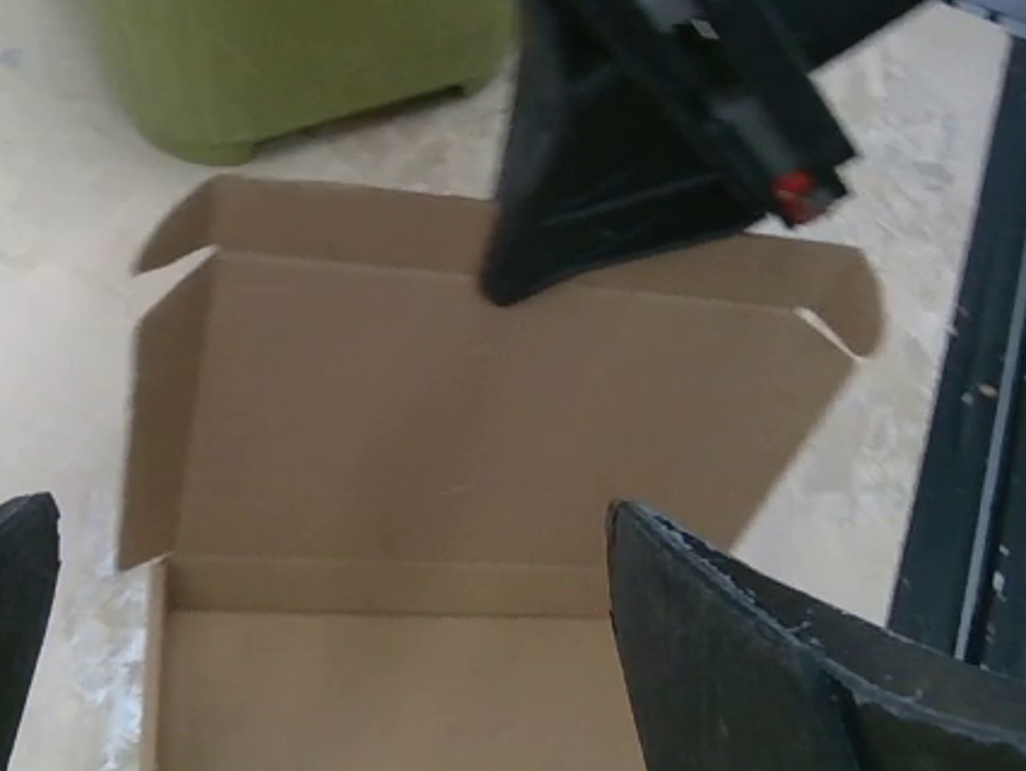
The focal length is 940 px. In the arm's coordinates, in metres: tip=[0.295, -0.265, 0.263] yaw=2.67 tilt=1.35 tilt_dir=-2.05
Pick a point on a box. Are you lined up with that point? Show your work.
Box: at (381, 458)
Where the gripper would land, going straight down: (326, 727)
Offset right in the image ≈ 0.016 m
Offset up in the image ≈ 0.076 m
Image right, in the arm's axes = (cos(yaw), sin(yaw)) = (cos(2.67), sin(2.67)) = (-0.891, 0.454)
Image up, in the arm's axes = (-sin(yaw), cos(yaw)) = (-0.454, -0.891)
Move = offset right × image right + offset up × image up = 0.016 × (-0.891, 0.454) + 0.076 × (-0.454, -0.891) = (-0.049, -0.060) m
New position = tip + move = (0.295, -0.265) + (-0.049, -0.060) = (0.246, -0.325) m
Distance to move = √((-0.049)² + (-0.060)²) = 0.077 m
Lined up (within 0.02 m)? 0.077 ≥ 0.02, so no
